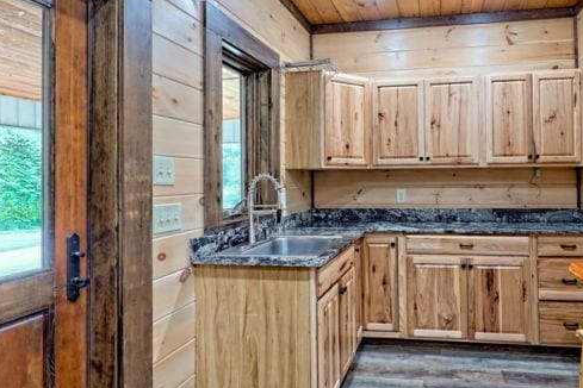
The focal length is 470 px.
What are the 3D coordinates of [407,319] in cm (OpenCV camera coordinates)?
(85, 93, 343)

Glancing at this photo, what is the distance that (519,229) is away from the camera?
3242 millimetres

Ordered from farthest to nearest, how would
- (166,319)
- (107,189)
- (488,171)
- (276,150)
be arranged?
(488,171) → (276,150) → (166,319) → (107,189)

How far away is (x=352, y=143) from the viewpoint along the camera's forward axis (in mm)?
3707

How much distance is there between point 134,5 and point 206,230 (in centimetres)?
103

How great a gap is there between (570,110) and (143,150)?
122 inches

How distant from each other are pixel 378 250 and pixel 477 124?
1254 mm

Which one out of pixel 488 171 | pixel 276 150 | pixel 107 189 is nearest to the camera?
pixel 107 189

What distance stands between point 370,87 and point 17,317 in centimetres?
302

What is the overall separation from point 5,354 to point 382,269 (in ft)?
8.37

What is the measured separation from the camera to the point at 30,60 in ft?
4.89

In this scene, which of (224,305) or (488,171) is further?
(488,171)

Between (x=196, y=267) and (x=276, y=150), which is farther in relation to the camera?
(x=276, y=150)

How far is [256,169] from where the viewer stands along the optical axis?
315 cm

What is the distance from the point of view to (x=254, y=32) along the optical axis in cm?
289

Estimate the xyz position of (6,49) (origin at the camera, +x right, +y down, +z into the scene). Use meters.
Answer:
(-0.84, -0.43, 1.43)

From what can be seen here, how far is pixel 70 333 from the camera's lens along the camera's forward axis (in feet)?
5.32

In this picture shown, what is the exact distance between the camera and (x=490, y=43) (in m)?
3.77

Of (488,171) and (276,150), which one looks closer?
(276,150)

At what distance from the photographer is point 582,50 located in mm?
3479

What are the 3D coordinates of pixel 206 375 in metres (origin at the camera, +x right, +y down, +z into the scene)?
(-0.39, 0.84, 2.20)

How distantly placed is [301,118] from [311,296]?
5.83 feet

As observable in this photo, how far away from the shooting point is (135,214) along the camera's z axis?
1.74 meters
